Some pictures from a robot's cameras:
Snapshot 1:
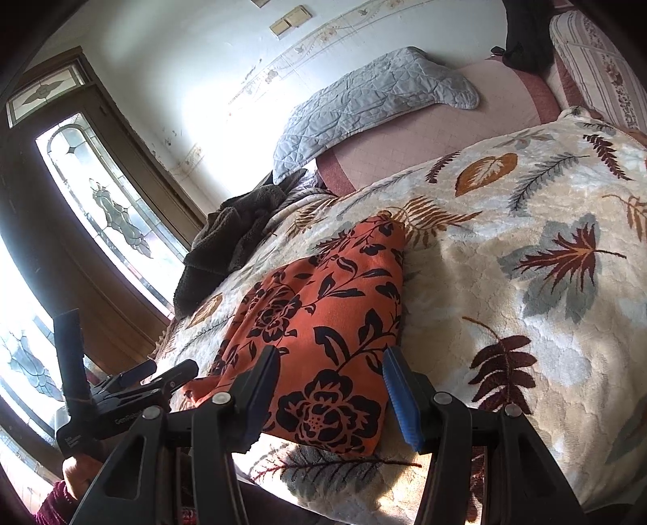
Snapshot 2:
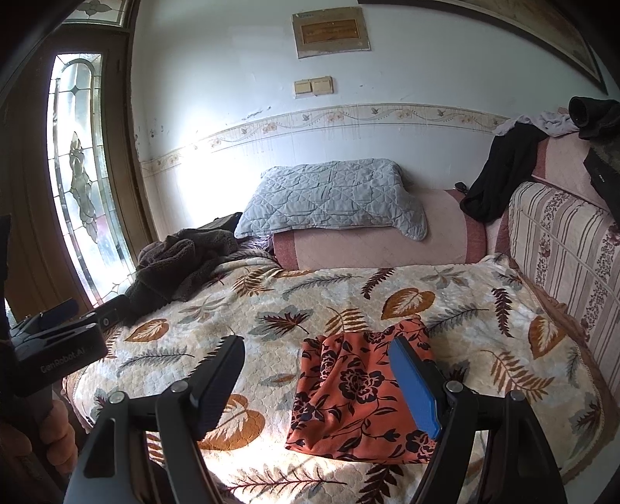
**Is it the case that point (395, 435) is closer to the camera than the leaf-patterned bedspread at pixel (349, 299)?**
Yes

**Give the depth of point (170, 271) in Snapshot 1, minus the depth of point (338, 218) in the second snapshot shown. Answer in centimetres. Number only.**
38.4

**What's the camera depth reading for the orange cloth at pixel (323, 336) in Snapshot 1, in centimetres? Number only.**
21.2

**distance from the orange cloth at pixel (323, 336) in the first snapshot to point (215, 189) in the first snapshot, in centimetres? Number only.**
136.7

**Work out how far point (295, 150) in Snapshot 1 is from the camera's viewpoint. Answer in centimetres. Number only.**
65.1

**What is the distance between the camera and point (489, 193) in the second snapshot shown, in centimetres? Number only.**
66.0

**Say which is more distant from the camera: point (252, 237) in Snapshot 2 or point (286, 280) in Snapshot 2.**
point (252, 237) in Snapshot 2

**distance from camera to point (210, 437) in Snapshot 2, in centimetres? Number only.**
30.7

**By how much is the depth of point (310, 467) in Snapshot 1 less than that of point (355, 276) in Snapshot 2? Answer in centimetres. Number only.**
56.2

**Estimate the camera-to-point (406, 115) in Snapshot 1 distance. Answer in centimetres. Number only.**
52.0

